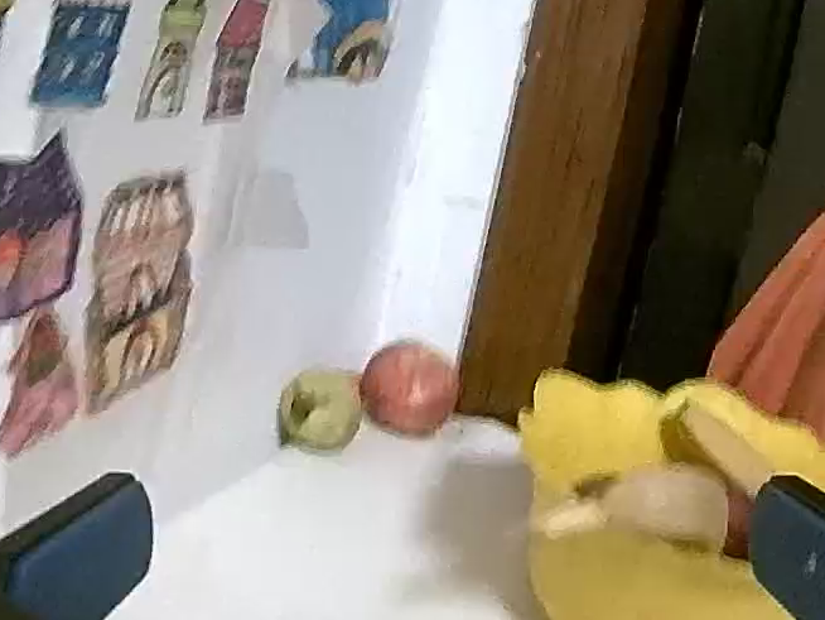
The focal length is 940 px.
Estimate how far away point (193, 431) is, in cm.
48.9
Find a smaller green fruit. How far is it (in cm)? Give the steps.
Position in the image: (319, 414)
Opposite edges: (279, 410), (361, 410)
Size in pixels = 361 - 279 = 82 px
Real size ≈ 5.2 cm
Depth = focal length * real size / size in pixels = 940 * 5.2 / 82 = 59.6 cm
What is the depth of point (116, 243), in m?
0.383
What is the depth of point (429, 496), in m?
0.561
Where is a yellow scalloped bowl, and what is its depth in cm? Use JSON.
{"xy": [664, 619], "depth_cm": 35.8}
